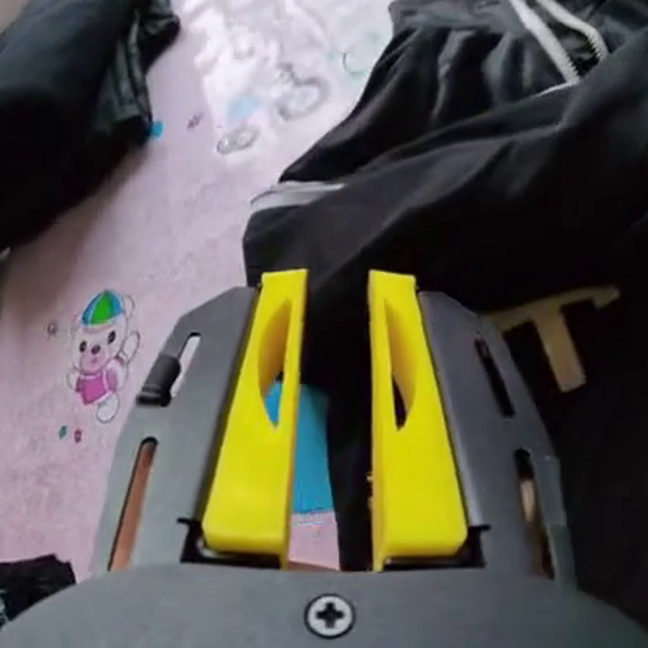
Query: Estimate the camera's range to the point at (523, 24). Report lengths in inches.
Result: 11.1 in
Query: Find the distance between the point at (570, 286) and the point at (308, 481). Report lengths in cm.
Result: 21.0 cm
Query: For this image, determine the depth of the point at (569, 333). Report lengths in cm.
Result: 23.7 cm
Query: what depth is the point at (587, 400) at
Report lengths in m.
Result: 0.220 m
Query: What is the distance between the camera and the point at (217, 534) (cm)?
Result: 6.5 cm
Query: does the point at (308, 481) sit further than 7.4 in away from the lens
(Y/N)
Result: Y
